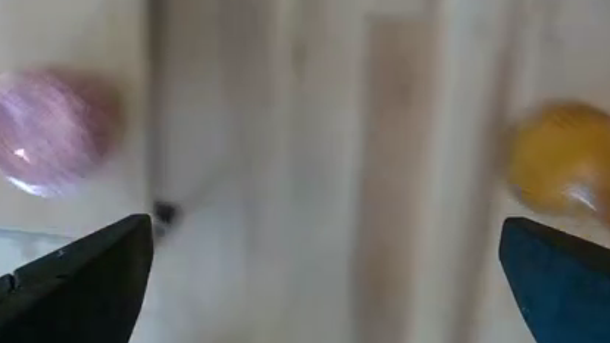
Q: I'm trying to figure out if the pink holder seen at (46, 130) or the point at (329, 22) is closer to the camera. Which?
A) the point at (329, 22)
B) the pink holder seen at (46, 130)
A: B)
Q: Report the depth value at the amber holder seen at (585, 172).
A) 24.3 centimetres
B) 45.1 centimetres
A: A)
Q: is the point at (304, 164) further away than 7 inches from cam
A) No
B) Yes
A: B)
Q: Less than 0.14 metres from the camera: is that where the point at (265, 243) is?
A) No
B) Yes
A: A)
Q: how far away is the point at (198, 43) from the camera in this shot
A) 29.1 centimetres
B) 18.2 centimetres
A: A)
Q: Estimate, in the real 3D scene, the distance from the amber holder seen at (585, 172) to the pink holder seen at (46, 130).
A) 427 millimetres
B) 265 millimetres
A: B)
